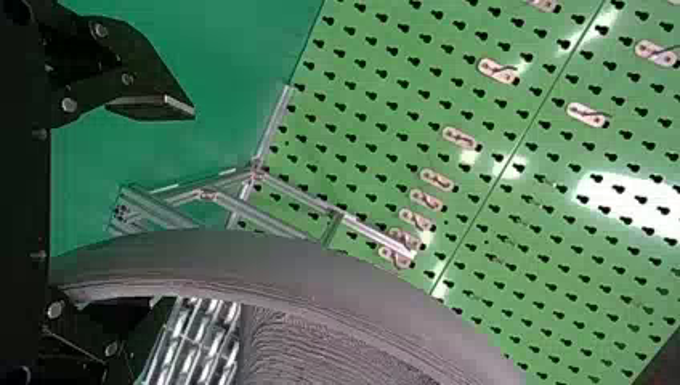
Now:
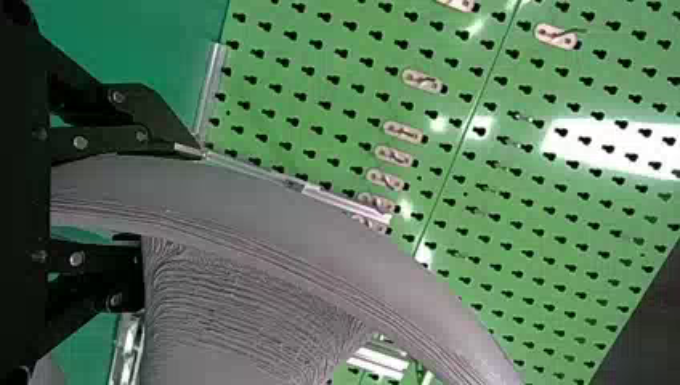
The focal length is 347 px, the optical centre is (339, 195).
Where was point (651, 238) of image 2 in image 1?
[661, 309]
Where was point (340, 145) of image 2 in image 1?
[380, 183]
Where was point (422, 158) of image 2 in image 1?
[451, 204]
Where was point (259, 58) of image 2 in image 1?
[320, 101]
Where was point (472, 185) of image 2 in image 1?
[493, 235]
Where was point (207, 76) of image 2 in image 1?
[275, 110]
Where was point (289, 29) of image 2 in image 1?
[349, 80]
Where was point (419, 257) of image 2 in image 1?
[436, 293]
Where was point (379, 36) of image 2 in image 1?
[426, 95]
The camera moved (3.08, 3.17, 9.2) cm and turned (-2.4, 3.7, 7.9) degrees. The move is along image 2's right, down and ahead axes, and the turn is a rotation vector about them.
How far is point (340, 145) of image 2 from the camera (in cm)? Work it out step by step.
Same point in image 1: (380, 183)
Lens distortion: small
With the camera's turn undone = (380, 183) rotated by (2.4, -3.7, -7.9) degrees = (355, 165)
Disparity in y = 165 - 145 = 20 px
Pixels from centre = 165 - 195 = -30 px
Depth = (focal length * move down - pixels from centre * move ahead) / disparity = (347 * 3.17 - (-30) * 9.2) / 20 = (1099.99 - (-276)) / 20 = 1375.99 / 20 = 68.8 cm
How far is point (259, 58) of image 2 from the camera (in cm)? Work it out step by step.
Same point in image 1: (320, 101)
Lens distortion: small
With the camera's turn undone = (320, 101) rotated by (2.4, -3.7, -7.9) degrees = (283, 90)
Disparity in y = 90 - 58 = 32 px
Pixels from centre = 90 - 195 = -105 px
Depth = (focal length * move down - pixels from centre * move ahead) / disparity = (347 * 3.17 - (-105) * 9.2) / 32 = (1099.99 - (-966)) / 32 = 2065.99 / 32 = 64.6 cm
